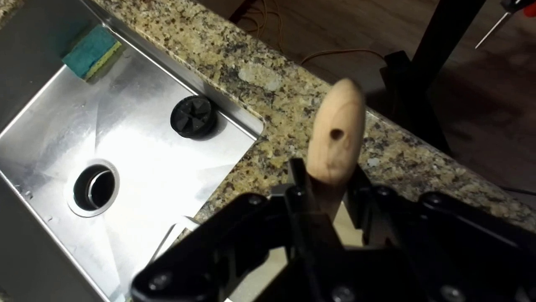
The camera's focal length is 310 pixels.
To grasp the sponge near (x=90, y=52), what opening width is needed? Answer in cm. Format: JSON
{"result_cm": 7.8}
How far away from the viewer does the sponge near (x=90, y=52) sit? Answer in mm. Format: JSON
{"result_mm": 648}
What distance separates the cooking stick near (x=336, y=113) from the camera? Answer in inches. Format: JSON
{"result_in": 5.7}
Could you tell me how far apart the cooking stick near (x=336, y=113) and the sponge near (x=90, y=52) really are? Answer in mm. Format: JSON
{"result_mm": 676}
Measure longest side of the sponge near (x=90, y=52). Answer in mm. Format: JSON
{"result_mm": 113}
